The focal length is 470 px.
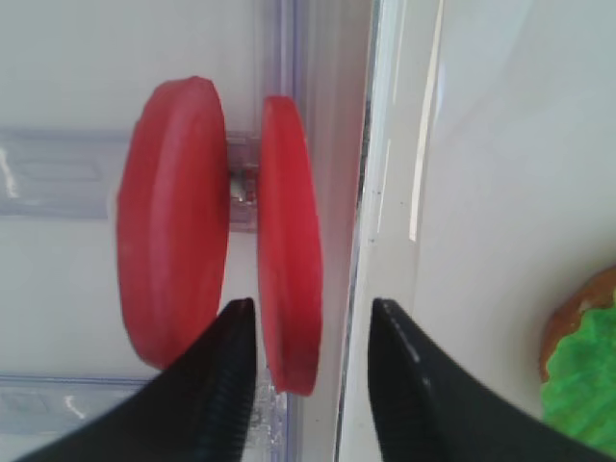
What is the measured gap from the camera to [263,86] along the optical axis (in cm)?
16.3

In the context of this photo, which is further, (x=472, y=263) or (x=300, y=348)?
(x=472, y=263)

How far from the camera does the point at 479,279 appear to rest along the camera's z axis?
193 mm

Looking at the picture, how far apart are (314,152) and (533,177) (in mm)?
82

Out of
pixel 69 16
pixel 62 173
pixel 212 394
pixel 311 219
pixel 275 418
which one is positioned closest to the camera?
pixel 212 394

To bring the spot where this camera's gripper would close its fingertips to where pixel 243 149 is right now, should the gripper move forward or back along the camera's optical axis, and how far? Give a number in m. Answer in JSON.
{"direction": "forward", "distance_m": 0.050}

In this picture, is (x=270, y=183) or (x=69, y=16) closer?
(x=270, y=183)

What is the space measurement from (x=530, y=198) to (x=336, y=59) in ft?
0.294

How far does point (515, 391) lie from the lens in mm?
216

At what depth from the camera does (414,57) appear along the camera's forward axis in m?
0.160

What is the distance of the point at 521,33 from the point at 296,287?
0.119m

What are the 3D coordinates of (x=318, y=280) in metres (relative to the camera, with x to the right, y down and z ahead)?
(0.002, 0.015, 0.099)

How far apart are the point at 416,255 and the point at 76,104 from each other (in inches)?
5.45

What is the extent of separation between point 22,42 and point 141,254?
0.372 ft

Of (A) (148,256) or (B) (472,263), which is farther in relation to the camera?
(B) (472,263)

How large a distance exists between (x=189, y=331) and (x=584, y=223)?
0.501ft

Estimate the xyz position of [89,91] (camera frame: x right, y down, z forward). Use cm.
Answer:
(-7.6, -4.1, 16.6)

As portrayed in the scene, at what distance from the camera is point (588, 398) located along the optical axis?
0.188 meters

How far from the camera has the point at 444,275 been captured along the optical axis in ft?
0.633

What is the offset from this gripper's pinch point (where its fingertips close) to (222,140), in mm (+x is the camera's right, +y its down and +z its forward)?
(-30, -51, 35)

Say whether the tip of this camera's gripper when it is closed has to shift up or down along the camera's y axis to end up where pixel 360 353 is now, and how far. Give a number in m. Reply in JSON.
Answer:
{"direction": "down", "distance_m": 0.035}

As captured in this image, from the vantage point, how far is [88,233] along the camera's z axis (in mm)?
187

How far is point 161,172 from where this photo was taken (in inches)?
3.71

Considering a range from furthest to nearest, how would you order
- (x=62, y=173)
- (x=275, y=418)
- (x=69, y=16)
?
(x=275, y=418)
(x=62, y=173)
(x=69, y=16)

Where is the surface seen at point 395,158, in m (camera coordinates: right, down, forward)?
(0.032, -0.019, 0.174)

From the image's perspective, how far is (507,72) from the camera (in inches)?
6.36

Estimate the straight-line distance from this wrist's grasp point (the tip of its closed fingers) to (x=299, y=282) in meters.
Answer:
0.027
